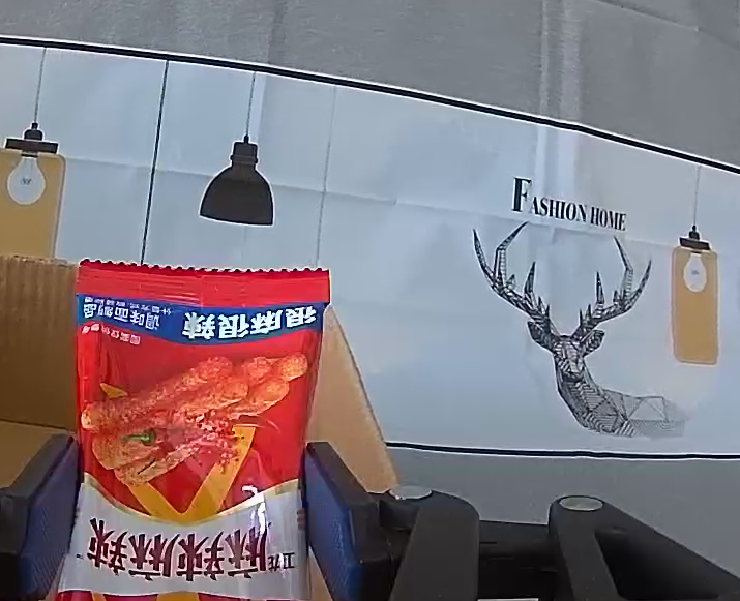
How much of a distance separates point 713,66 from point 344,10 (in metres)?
0.39

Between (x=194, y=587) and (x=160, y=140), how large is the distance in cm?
50.1

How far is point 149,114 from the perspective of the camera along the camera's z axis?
567 millimetres

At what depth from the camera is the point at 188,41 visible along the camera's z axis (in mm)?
568

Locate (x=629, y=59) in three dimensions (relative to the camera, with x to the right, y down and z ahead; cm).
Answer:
(25.4, -21.9, 68.0)

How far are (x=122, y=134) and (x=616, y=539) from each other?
545 mm

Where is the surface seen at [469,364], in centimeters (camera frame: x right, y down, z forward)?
(8.1, 5.1, 62.5)

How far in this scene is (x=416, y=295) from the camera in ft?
2.08

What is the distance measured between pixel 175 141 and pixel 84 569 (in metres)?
0.50

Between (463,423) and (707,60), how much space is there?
0.45 m

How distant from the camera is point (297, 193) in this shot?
60.5 cm

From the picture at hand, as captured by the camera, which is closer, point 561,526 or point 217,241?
point 561,526

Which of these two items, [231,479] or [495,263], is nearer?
[231,479]

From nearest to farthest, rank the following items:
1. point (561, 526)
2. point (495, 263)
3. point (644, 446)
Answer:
point (561, 526), point (644, 446), point (495, 263)

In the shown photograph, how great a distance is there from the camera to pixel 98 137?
558 mm

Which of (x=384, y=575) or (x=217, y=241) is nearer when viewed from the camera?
(x=384, y=575)

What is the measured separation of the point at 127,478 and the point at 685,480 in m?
0.52

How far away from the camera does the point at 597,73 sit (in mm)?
672

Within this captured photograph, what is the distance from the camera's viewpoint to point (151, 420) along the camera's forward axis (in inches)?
5.56

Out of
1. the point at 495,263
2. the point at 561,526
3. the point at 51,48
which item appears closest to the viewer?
the point at 561,526

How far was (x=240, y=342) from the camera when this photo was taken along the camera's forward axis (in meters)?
0.16

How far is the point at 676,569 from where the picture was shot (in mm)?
80

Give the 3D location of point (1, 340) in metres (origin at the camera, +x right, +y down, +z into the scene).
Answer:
(-0.189, 0.022, 0.369)
